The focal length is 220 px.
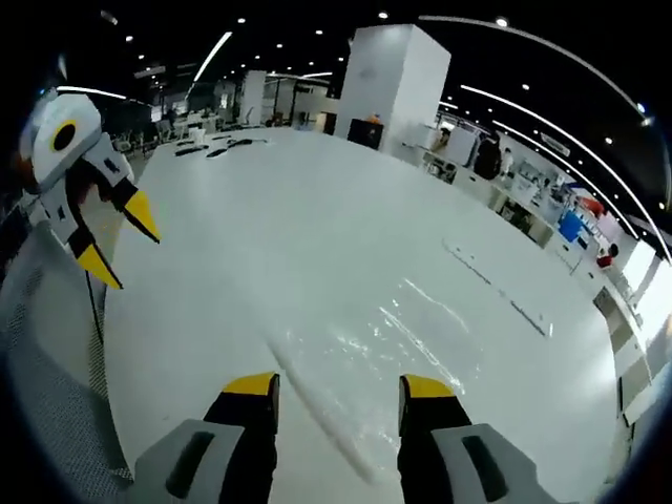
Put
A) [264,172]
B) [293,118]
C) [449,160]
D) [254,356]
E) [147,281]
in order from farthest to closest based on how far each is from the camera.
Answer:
[293,118], [449,160], [264,172], [147,281], [254,356]

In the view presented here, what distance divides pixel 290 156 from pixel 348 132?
2190 millimetres

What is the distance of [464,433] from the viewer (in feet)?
0.160

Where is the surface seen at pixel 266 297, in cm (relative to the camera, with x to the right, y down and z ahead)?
(-8.2, 3.1, 25.0)

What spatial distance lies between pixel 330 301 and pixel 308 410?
0.131 meters

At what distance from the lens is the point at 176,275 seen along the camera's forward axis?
0.244 m

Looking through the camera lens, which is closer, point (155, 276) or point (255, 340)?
point (255, 340)

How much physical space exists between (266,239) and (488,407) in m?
0.387

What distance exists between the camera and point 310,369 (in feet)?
0.644

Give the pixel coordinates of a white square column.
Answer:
[394, 79]

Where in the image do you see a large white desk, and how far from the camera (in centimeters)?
[315,210], 43.3 centimeters

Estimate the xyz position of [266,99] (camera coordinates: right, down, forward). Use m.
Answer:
(-1.933, -4.757, 4.576)

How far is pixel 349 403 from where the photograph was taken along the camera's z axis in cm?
17.6

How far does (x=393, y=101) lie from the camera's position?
73.05 inches

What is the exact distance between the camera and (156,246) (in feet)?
0.900

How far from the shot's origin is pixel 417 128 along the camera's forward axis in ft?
6.685

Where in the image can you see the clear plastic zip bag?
(389, 347)

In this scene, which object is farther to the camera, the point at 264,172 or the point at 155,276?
the point at 264,172

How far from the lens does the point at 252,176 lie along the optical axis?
21.13 inches

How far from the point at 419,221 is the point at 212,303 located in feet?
1.518
